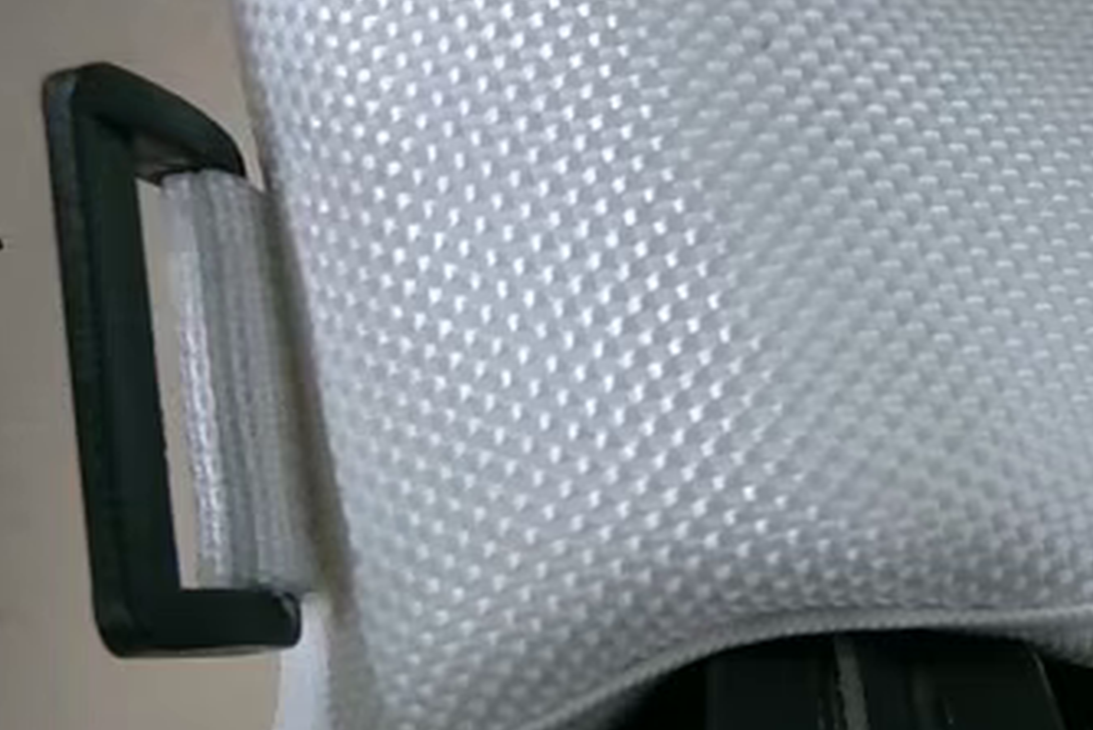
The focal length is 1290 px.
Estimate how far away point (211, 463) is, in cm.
7.1
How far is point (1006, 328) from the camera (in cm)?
7.3
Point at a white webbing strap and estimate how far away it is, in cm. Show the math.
Location: (247, 430)
Edges: (221, 174), (260, 585)
Size in pixels = sqrt((260 - 221)^2 + (585 - 174)^2) = 413 px
Real size ≈ 2.5 cm
Distance = focal length * real size / size in pixels = 1290 * 2.5 / 413 = 7.8 cm
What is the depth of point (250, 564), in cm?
7.1
